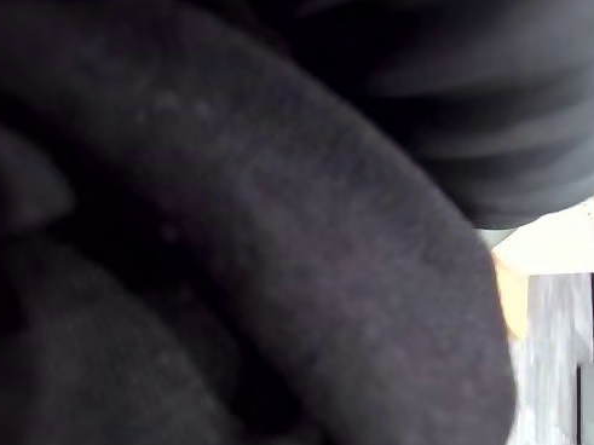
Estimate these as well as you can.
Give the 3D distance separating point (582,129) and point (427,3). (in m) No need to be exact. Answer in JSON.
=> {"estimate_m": 0.03}
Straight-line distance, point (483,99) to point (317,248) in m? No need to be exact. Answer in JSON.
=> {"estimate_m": 0.04}
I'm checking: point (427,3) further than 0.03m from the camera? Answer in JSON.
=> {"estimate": true}
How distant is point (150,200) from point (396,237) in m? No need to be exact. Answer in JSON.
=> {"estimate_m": 0.04}
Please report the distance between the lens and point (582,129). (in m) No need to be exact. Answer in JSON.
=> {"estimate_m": 0.06}
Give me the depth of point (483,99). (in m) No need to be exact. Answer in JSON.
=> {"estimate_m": 0.06}
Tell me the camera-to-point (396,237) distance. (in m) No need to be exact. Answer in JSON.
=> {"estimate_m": 0.06}
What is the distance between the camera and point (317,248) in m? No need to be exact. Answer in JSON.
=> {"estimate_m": 0.05}
